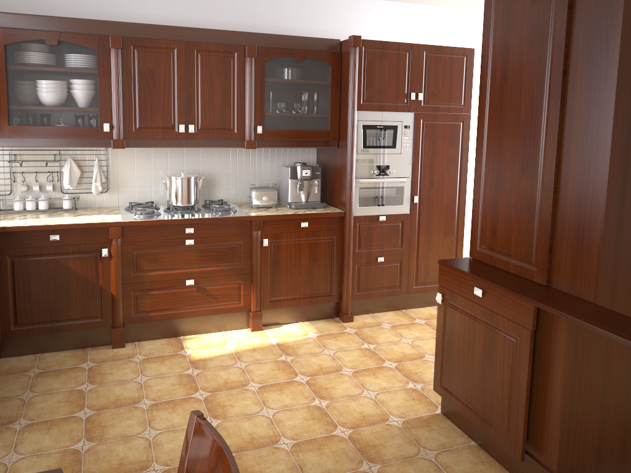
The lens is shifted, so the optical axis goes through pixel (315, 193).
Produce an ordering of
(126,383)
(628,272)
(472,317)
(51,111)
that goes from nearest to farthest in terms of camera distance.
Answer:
1. (628,272)
2. (472,317)
3. (126,383)
4. (51,111)

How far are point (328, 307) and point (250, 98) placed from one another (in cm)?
161

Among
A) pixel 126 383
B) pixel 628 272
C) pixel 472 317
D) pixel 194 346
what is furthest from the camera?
pixel 194 346

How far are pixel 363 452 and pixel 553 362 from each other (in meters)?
0.92

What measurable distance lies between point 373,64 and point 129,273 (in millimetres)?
2179

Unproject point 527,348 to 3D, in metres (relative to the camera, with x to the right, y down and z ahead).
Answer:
(0.82, 0.60, 2.09)

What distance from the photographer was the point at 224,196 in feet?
13.8

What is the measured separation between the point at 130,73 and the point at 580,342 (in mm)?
2860

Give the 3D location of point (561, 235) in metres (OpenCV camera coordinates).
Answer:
(0.98, 0.17, 2.17)

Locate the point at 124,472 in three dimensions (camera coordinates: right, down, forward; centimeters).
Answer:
(-78, 115, 224)

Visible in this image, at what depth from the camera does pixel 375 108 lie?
392cm

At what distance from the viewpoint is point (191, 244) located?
3.56 meters

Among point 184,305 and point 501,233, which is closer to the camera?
point 501,233

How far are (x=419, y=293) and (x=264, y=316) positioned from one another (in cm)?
127

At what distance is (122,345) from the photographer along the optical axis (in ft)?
11.3

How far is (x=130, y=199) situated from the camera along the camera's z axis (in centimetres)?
394

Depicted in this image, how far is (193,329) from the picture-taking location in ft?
12.0

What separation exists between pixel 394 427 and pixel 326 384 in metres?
0.53

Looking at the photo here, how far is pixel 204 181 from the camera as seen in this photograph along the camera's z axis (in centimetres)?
412

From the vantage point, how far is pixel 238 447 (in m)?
2.43

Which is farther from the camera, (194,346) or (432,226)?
(432,226)

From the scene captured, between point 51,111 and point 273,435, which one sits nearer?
point 273,435

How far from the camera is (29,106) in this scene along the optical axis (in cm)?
323
